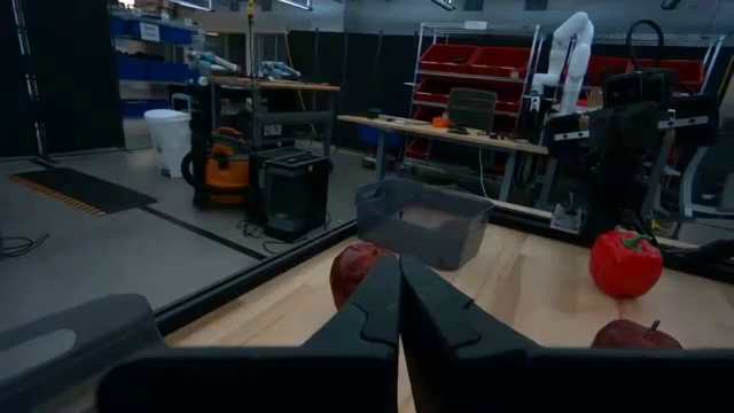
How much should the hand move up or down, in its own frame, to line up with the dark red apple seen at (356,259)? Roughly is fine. 11 centimeters down
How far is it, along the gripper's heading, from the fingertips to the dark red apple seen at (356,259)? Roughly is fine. approx. 22 centimeters
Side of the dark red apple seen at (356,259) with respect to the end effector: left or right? left
